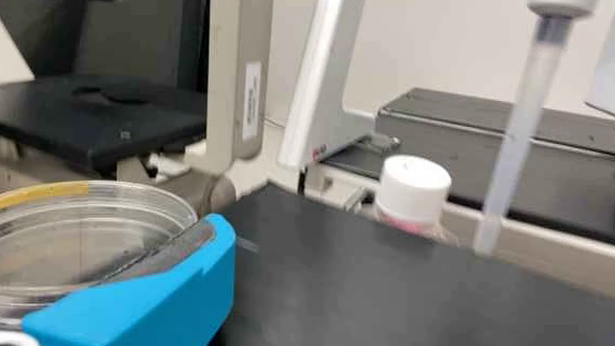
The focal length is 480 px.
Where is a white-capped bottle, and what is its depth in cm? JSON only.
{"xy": [414, 192], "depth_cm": 26.9}
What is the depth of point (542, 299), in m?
0.215
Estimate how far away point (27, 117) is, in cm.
34.1
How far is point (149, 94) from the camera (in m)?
0.447
